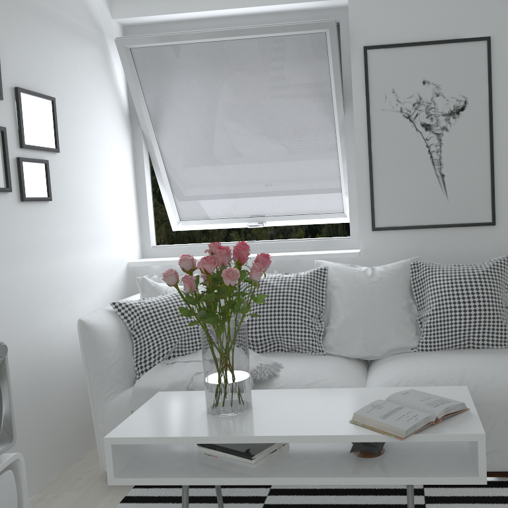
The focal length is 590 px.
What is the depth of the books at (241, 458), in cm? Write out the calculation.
Endpoints: (197, 450), (289, 448)
True size ≈ 32.2 cm
Size in pixels = √((289 − 197)² + (450 − 448)²) = 92 px
Distance from the camera = focal length × true size / size in pixels = 590 × 32.2 / 92 = 206.5 cm
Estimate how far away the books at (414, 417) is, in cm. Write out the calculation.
Endpoints: (350, 421), (467, 408)
True size ≈ 38.8 cm
Size in pixels = √((467 − 350)² + (421 − 408)²) = 118 px
Distance from the camera = focal length × true size / size in pixels = 590 × 38.8 / 118 = 194.0 cm
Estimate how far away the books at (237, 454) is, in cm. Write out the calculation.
Endpoints: (197, 448), (288, 447)
True size ≈ 31.9 cm
Size in pixels = √((288 − 197)² + (448 − 447)²) = 91 px
Distance from the camera = focal length × true size / size in pixels = 590 × 31.9 / 91 = 206.8 cm
